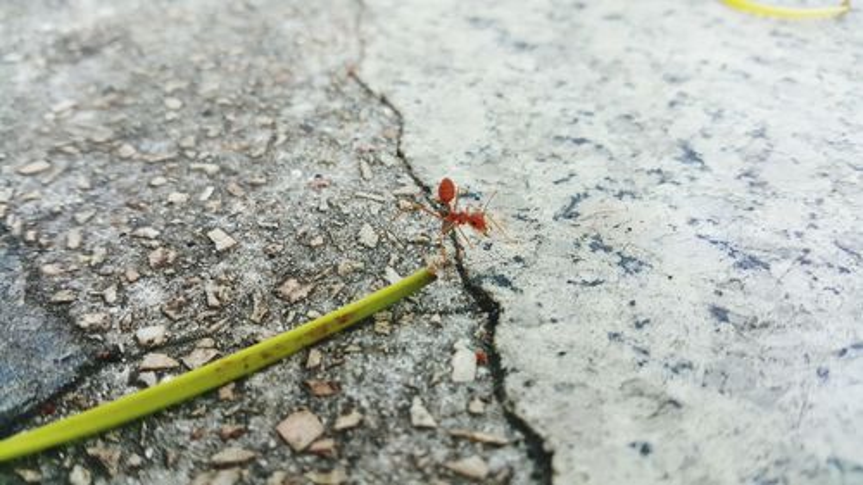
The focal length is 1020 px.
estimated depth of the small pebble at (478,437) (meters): 0.092
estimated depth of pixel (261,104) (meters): 0.135
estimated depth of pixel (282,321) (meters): 0.104
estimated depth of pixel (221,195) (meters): 0.119
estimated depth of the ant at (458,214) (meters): 0.111
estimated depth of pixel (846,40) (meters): 0.143
